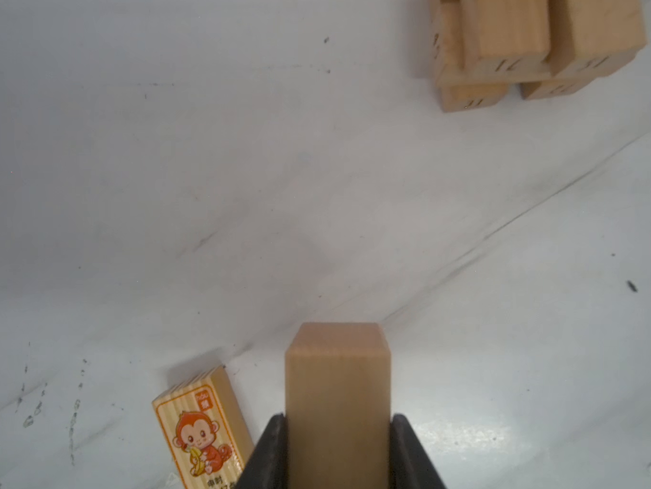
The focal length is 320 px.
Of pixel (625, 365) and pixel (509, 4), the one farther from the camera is pixel (625, 365).
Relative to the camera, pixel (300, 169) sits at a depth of 15.5 centimeters.
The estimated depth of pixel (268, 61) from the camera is 15.7 centimeters.
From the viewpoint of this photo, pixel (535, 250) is 14.8 centimeters away.
